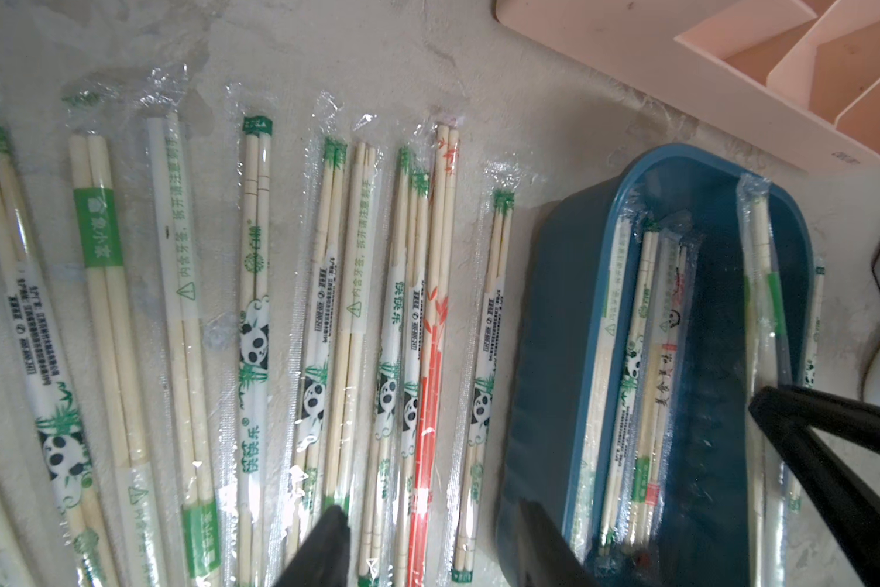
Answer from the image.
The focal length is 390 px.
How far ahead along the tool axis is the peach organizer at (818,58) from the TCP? About 245 mm.
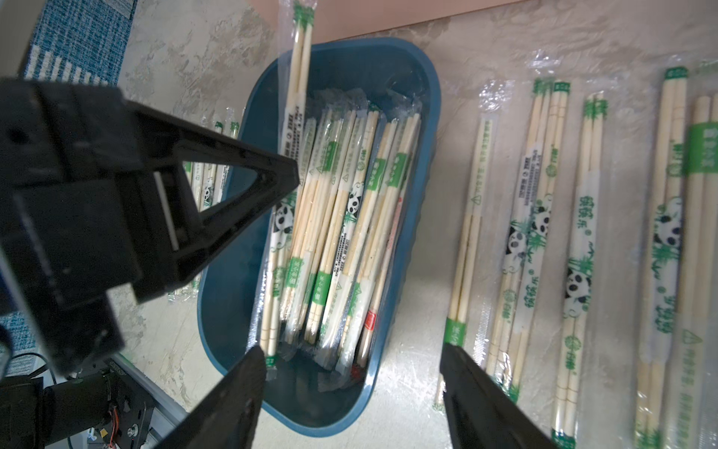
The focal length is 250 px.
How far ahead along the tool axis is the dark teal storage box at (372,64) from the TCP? About 155 mm.
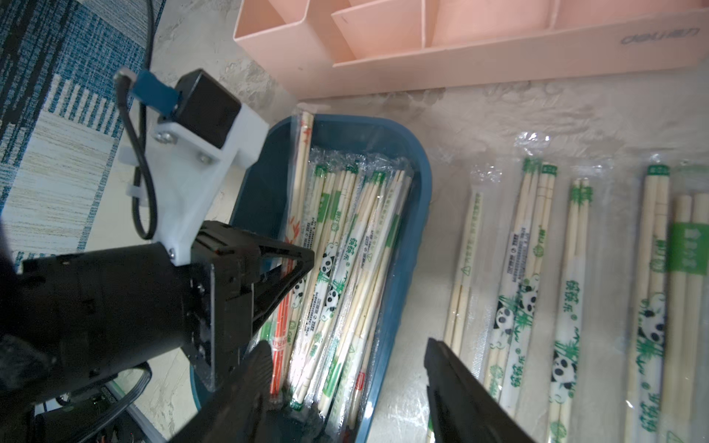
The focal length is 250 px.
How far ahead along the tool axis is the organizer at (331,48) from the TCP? About 198 mm.
